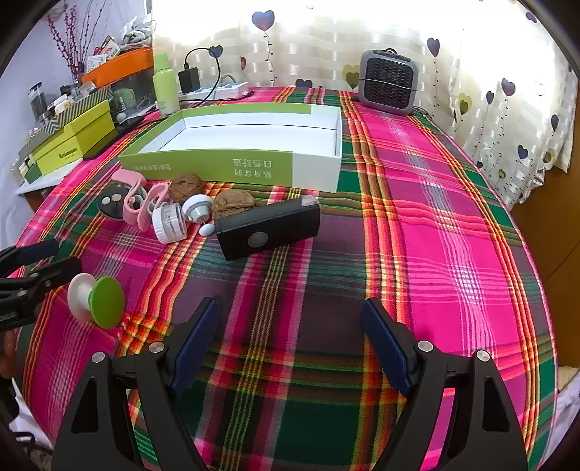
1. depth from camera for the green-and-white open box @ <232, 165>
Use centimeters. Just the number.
17.8
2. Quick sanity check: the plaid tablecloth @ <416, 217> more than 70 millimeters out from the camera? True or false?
True
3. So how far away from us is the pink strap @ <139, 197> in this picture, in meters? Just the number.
0.167
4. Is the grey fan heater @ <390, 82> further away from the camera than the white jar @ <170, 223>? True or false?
True
